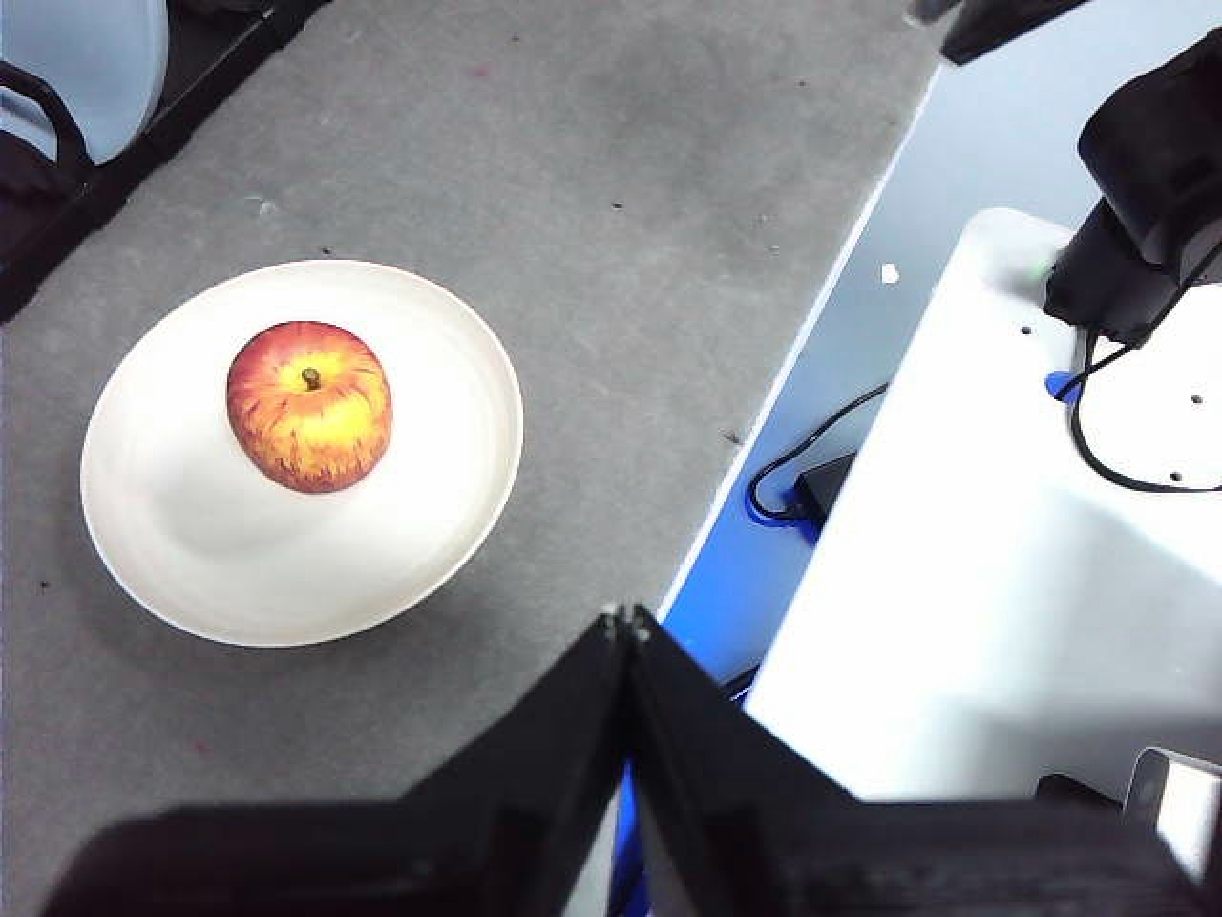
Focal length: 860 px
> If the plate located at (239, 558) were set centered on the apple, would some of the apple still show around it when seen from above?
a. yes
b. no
b.
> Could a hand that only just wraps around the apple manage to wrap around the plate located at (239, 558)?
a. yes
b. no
b.
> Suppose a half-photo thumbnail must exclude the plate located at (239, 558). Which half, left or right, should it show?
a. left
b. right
b.
